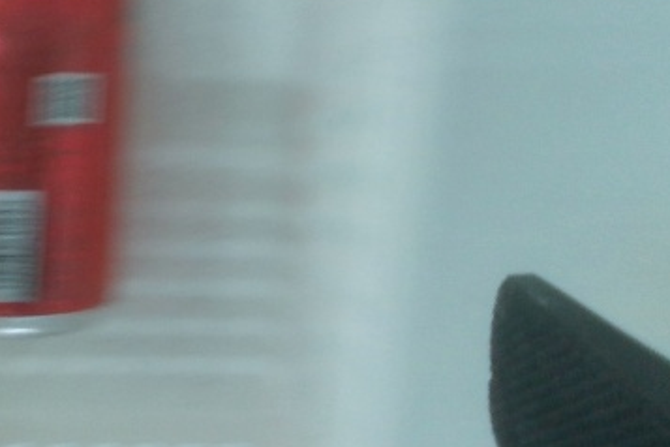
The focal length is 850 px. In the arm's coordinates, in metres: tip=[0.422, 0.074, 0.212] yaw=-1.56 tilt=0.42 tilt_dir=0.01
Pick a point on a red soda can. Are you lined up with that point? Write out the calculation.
Red soda can: pixel (38, 89)
Where the gripper would land: (223, 231)
Error right in the image ~ -0.052 m
Error up in the image ~ 0.049 m
Image right, in the arm's axes = (cos(yaw), sin(yaw)) = (cos(-1.56), sin(-1.56)) = (0.011, -1.000)
Image up, in the arm's axes = (-sin(yaw), cos(yaw)) = (1.000, 0.011)
Move = error right * image right + error up * image up = -0.052 * (0.011, -1.000) + 0.049 * (1.000, 0.011) = (0.048, 0.053) m
New position = tip + move = (0.422, 0.074) + (0.048, 0.053) = (0.470, 0.127) m
Length of the move = sqrt(0.048**2 + 0.053**2) = 0.072 m
Lined up (within 0.02 m)? 0.072 >= 0.02, so no
